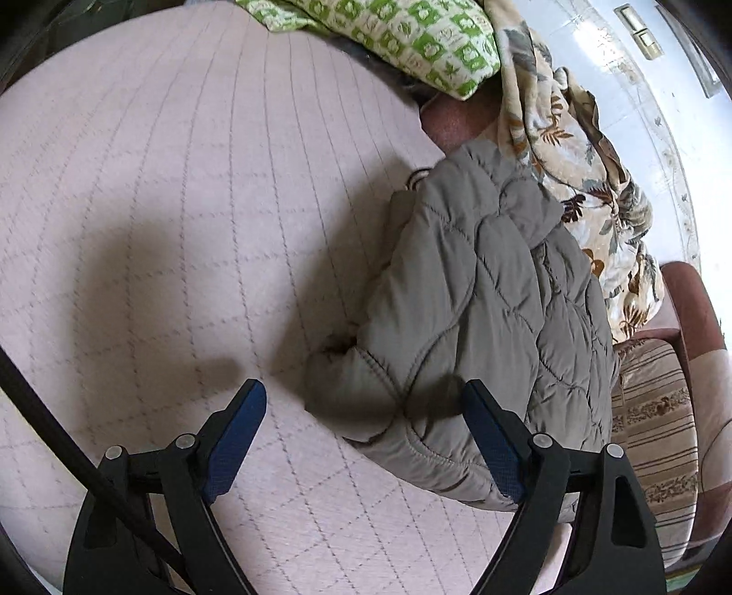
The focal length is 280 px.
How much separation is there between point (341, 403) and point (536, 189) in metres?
0.25

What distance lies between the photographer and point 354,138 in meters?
0.28

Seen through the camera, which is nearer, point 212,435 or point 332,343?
point 212,435

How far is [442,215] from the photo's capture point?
15.5cm

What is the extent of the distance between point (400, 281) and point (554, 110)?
52.3 centimetres

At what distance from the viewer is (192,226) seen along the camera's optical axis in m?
0.14

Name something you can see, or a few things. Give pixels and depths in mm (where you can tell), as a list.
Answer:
- striped cushion (654, 425)
- grey quilted puffer jacket (484, 311)
- pink quilted bed cover (183, 206): 143 mm

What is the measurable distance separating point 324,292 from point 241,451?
4.79 inches

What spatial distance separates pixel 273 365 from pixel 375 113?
35.8 cm

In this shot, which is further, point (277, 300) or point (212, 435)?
point (277, 300)

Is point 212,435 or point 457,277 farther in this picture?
point 457,277

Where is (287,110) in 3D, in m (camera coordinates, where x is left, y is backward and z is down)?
(0.079, -0.230, -0.200)

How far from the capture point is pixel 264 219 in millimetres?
177

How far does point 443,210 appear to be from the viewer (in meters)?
0.16

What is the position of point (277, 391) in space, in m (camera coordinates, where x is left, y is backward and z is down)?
(0.049, -0.146, 0.048)

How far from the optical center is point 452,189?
0.543 ft

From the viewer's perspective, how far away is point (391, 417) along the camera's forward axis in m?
0.12

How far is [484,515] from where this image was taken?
0.658 feet
